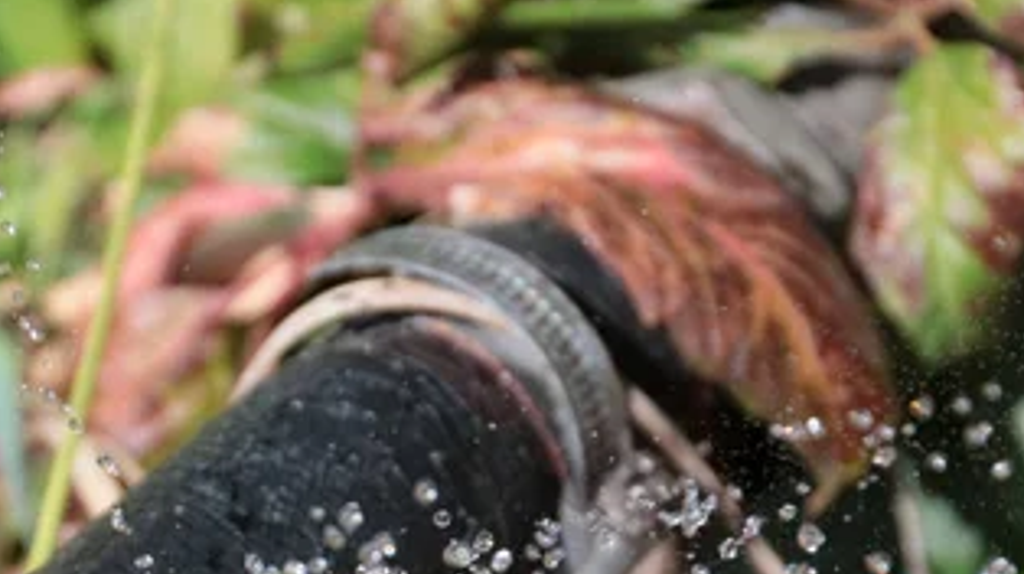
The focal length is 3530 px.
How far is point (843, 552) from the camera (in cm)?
40.0
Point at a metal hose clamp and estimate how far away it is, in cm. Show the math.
Position in the image: (523, 350)
Edges: (360, 239), (647, 529)
Apparent span = √((647 - 360)² + (529 - 239)²) = 408 px
Real span ≈ 4.2 cm
Distance from the camera = focal length × real span / apparent span = 3530 × 4.2 / 408 = 36.3 cm
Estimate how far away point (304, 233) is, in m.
0.40
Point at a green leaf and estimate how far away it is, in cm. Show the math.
Position in the image: (953, 194)
Edges: (921, 353), (986, 47)
Apparent span = √((986 - 921)² + (353 - 47)²) = 313 px
Real span ≈ 3.4 cm
Distance from the camera = focal length × real span / apparent span = 3530 × 3.4 / 313 = 38.3 cm
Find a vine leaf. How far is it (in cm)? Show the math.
Position in the image: (663, 246)
Edges: (415, 102), (891, 396)
Apparent span = √((891 - 415)² + (396 - 102)²) = 559 px
Real span ≈ 5.9 cm
Distance from the camera = focal length × real span / apparent span = 3530 × 5.9 / 559 = 37.3 cm
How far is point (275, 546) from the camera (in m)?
0.33
